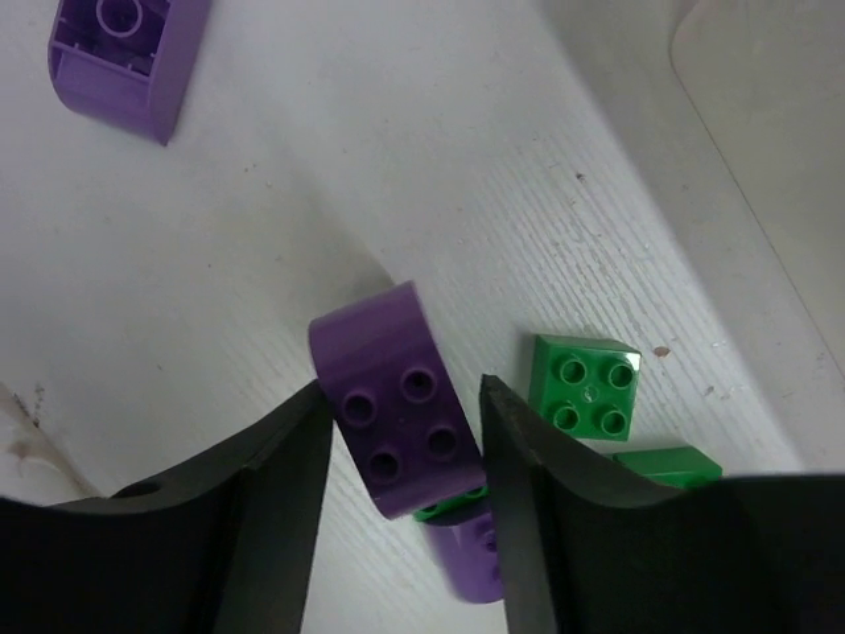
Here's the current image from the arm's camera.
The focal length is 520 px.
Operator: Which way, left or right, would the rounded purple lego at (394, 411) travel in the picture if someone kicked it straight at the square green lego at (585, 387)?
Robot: right
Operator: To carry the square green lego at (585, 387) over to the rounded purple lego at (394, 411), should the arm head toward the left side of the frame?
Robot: yes
